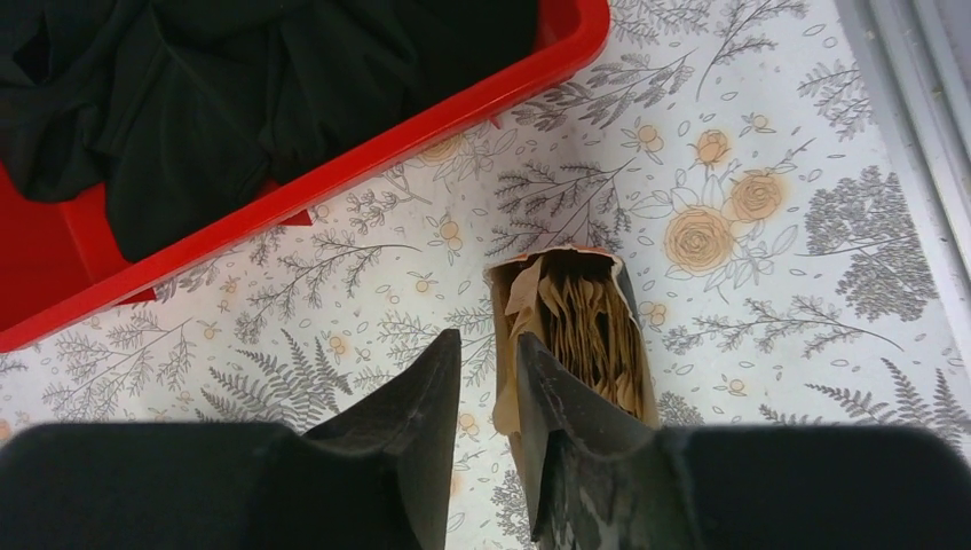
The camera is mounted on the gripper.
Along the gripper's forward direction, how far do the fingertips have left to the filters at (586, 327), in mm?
About 34mm
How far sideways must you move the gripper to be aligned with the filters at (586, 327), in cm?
Right 4.0cm
